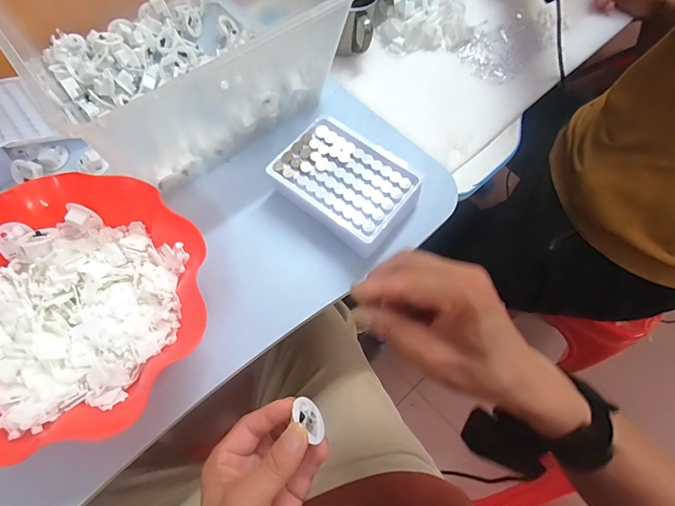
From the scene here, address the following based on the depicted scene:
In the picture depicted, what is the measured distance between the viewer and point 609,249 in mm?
562

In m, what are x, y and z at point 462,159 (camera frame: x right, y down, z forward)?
(0.165, -0.127, 0.535)

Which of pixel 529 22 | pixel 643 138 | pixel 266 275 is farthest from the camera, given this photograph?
pixel 529 22

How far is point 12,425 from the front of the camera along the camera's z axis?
0.236m

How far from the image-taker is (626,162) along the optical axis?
21.07 inches

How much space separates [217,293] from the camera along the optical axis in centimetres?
35.9

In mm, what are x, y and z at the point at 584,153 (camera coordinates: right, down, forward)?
(340, -138, 570)

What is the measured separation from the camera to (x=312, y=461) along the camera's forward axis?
0.916 feet

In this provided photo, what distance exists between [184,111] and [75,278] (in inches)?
8.27

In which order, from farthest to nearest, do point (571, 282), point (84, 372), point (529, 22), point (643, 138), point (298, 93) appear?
point (529, 22)
point (571, 282)
point (643, 138)
point (298, 93)
point (84, 372)

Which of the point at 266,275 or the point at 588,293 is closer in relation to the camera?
the point at 266,275

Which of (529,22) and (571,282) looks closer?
(571,282)

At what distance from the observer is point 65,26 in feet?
1.467

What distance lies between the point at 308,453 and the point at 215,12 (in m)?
0.566

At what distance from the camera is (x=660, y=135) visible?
0.505 metres

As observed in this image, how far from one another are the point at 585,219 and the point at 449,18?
0.360m

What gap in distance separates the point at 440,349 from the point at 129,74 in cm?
45.2

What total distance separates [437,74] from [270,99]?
31.1cm

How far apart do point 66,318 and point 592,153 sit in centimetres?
66.1

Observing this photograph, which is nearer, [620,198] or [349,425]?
[349,425]

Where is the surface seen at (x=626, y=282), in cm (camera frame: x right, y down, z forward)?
(39.2, 4.0, 56.7)

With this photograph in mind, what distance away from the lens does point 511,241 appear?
0.598m

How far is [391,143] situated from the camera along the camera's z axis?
45.7cm
